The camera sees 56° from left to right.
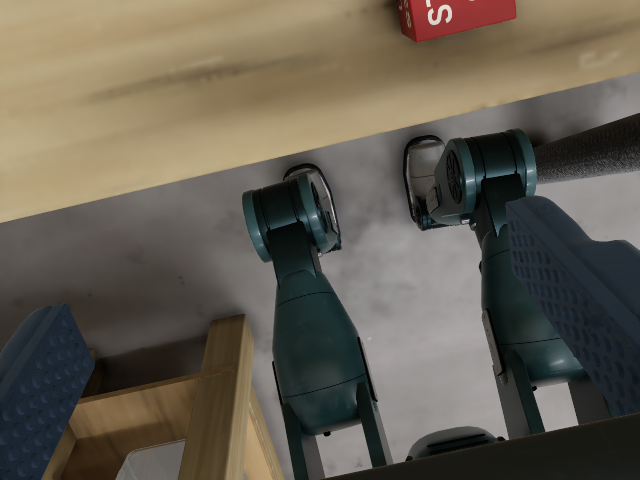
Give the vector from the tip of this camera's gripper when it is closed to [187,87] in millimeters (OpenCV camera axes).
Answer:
(-67, -97, 182)

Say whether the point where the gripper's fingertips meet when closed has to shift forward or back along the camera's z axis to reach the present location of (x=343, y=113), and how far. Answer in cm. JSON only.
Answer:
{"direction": "forward", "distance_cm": 19.3}

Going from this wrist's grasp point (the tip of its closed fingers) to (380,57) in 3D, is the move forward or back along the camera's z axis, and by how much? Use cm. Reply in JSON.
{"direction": "forward", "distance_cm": 18.1}

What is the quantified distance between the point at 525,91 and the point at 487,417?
1.391m

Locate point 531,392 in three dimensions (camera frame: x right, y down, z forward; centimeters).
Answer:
(23.2, 16.7, 65.6)

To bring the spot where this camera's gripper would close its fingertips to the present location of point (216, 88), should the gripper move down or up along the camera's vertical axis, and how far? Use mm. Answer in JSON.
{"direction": "up", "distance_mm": 97}

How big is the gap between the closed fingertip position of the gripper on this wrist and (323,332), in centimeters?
56.2

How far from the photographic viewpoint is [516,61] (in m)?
0.337

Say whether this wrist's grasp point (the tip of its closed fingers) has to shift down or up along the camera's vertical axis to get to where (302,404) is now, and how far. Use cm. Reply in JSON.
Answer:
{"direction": "down", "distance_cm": 17.6}

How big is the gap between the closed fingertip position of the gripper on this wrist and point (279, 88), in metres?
0.209

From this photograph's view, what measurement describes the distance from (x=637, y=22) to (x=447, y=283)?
109.9cm

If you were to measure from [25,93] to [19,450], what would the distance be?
0.267m

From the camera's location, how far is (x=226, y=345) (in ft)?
4.258

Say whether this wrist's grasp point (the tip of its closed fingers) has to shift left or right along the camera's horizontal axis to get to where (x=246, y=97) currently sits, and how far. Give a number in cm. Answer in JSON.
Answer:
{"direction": "left", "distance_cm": 3.4}

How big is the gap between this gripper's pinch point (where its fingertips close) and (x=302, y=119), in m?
0.209

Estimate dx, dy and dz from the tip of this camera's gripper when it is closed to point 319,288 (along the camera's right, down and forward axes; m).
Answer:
(0.007, 0.048, 0.590)

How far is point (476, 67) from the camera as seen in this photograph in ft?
1.108

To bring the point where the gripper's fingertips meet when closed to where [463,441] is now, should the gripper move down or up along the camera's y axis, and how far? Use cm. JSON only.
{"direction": "down", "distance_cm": 20.4}

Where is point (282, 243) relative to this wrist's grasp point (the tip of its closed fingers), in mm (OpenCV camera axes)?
(-41, -7, 622)

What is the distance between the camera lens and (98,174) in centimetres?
35.2
